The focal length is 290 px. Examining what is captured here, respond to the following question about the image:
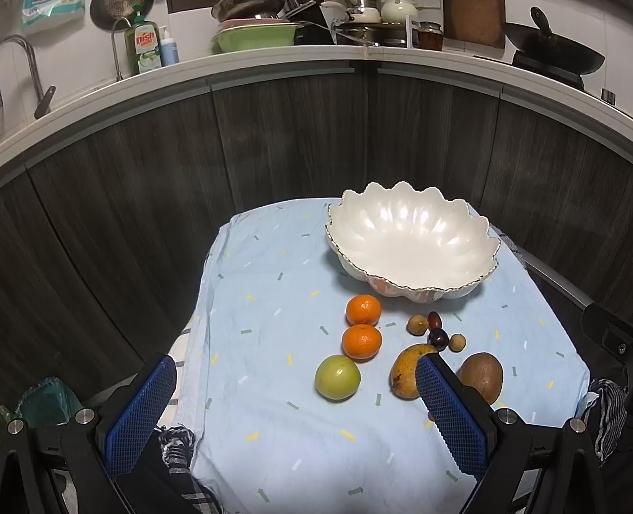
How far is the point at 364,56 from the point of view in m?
0.629

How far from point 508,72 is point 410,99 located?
0.280m

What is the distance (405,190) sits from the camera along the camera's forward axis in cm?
53.5

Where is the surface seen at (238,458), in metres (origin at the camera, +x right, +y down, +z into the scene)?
(-0.076, 0.203, 0.235)

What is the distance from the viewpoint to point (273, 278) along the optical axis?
1.448ft

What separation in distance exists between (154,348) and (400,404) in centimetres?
69.3

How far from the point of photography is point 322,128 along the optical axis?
0.698 m

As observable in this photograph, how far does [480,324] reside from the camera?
35.7 centimetres

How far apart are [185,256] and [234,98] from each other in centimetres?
37.5

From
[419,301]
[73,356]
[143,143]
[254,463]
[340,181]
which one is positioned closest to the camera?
[254,463]

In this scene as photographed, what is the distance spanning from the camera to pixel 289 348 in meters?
0.345

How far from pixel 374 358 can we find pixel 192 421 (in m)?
0.224

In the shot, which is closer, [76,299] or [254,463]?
[254,463]

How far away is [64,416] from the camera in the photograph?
0.406m

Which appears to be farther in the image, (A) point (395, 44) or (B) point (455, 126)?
(A) point (395, 44)

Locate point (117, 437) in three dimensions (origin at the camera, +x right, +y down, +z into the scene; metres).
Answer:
(-0.054, 0.049, 0.054)

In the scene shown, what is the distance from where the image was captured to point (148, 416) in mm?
73
